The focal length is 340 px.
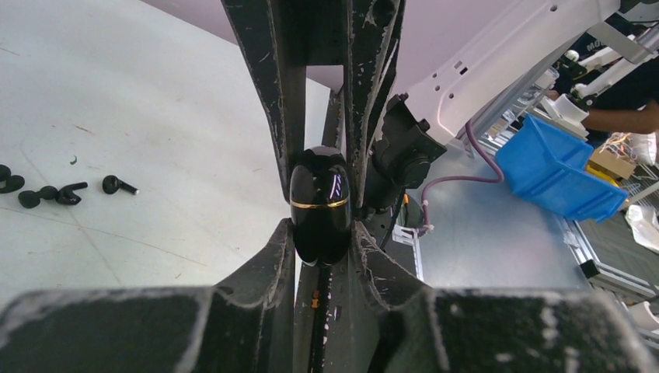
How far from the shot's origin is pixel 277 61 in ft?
0.410

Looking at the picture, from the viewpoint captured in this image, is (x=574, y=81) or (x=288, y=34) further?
(x=574, y=81)

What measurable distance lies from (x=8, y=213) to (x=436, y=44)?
2.141 ft

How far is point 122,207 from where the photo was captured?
0.321 meters

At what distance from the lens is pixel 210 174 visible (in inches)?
15.42

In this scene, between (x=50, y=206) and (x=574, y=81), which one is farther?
(x=574, y=81)

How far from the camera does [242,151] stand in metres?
0.438

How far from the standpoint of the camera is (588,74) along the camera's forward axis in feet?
3.838

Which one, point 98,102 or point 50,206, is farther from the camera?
point 98,102

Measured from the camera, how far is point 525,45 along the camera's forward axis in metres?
0.310

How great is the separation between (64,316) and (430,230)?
492 mm

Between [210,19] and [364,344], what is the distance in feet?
2.204

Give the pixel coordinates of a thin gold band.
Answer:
(320, 203)

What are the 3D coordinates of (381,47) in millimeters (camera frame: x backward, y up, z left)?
(-119, 50, -18)

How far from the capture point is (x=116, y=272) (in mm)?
283

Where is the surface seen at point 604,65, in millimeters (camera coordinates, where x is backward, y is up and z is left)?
(-1121, 413, -926)

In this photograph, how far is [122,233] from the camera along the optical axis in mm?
306

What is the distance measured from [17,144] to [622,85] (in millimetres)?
1535
